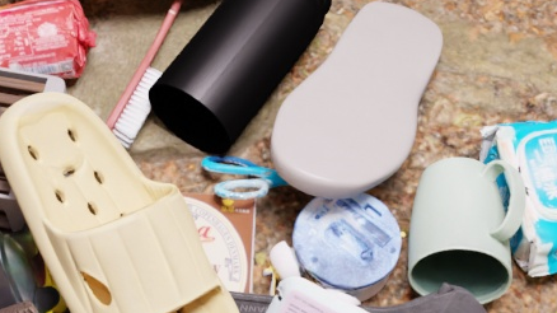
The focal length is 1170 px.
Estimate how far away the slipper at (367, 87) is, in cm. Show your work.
Opposite edges: (433, 20), (294, 188)
Physical size across the view ≈ 19.1 cm
Size in the image = √((433 − 294)² + (188 − 20)²) = 218 px
Depth = focal length × physical size ÷ size in the image = 1170 × 19.1 ÷ 218 = 102.5 cm
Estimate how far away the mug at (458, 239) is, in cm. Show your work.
Opposite edges: (481, 161), (481, 303)
Physical size across the view ≈ 11.6 cm
Size in the image = 303 − 161 = 142 px
Depth = focal length × physical size ÷ size in the image = 1170 × 11.6 ÷ 142 = 95.6 cm
